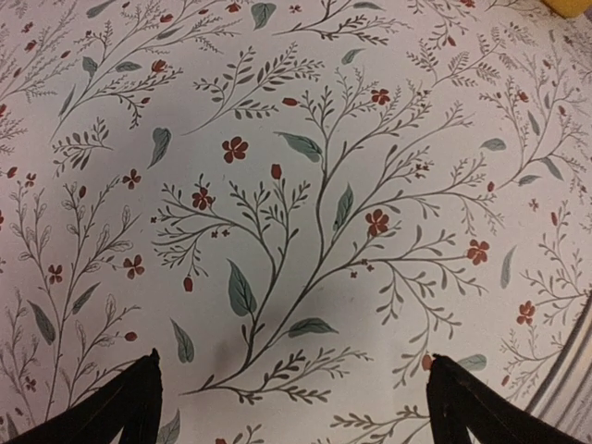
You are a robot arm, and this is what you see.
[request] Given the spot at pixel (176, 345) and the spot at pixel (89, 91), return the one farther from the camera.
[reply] the spot at pixel (89, 91)
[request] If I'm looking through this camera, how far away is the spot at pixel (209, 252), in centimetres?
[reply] 17.3 cm
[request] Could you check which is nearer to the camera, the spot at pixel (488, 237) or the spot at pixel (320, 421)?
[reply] the spot at pixel (320, 421)
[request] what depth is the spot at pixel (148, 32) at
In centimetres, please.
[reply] 20.4 cm
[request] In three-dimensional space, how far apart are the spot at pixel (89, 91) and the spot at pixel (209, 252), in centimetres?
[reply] 15.9 cm
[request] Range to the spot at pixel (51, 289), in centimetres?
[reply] 16.2 cm
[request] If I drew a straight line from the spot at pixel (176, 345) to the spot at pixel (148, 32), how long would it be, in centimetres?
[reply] 23.0 cm
